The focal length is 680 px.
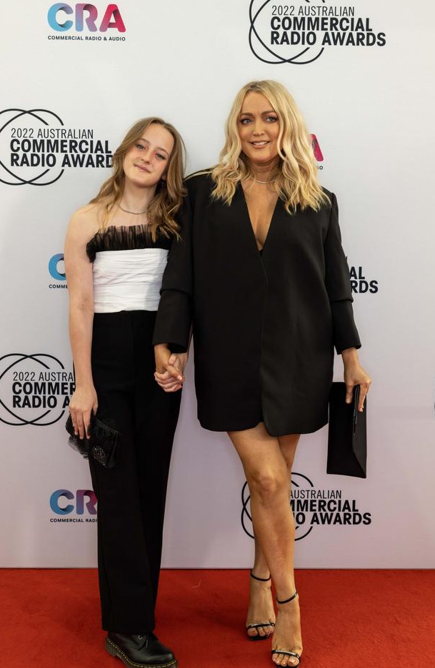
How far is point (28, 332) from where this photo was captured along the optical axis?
3.15m

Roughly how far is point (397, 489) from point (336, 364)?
0.69 meters

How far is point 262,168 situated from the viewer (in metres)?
2.52

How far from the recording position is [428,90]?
10.1 feet

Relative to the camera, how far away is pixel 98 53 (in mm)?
3018

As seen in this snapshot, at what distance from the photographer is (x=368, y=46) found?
10.0 feet

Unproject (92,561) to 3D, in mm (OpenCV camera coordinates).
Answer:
(-601, 1094, 3245)

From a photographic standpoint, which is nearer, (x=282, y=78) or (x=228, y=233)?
(x=228, y=233)

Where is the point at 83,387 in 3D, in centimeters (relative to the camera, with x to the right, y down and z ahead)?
(-47, 19, 236)

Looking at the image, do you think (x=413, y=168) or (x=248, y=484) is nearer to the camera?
(x=248, y=484)

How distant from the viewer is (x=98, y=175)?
10.1 feet

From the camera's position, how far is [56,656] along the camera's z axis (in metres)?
2.44

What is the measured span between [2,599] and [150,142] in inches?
78.6

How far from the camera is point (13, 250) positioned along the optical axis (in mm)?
3103

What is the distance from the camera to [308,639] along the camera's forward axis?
2.57 m

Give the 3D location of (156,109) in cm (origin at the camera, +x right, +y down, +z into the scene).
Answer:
(-28, -101, 305)

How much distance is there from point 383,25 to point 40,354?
2167mm

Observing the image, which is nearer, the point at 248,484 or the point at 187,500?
the point at 248,484

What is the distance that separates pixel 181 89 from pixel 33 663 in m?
2.40

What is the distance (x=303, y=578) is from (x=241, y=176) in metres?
1.88

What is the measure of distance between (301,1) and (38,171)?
1401 mm
